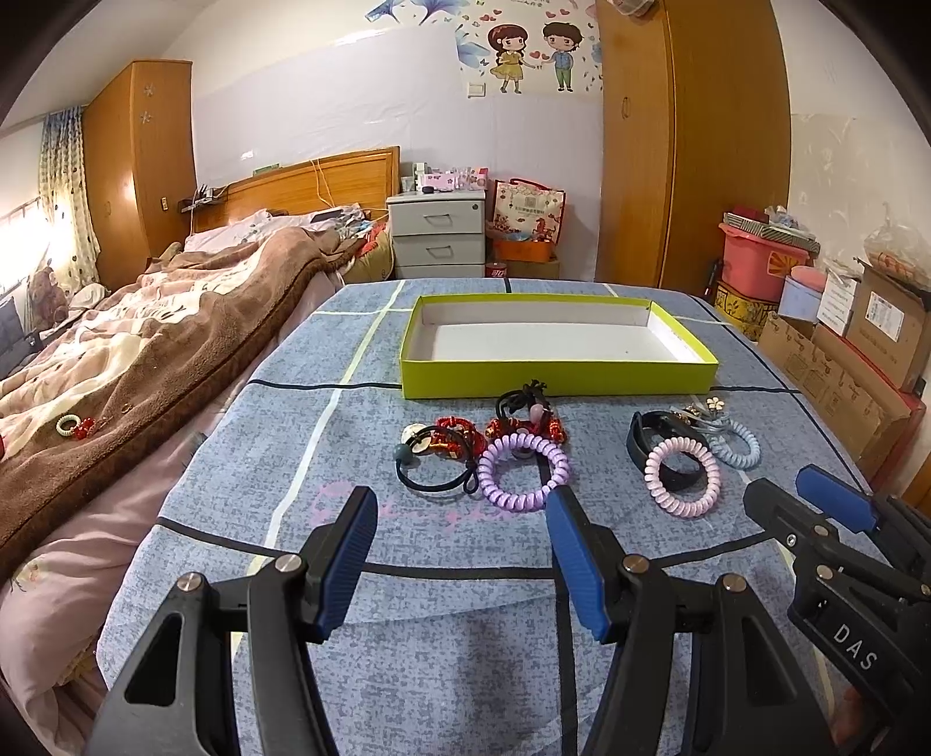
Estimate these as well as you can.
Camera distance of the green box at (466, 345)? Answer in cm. The camera is 34.8 cm from the green box at (466, 345).
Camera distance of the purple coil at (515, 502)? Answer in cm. The camera is 18.9 cm from the purple coil at (515, 502).
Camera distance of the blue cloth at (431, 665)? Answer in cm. The camera is 12.1 cm from the blue cloth at (431, 665).
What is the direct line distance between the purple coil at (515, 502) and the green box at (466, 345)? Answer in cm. The distance is about 19.5 cm.
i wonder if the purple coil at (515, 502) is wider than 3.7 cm Yes
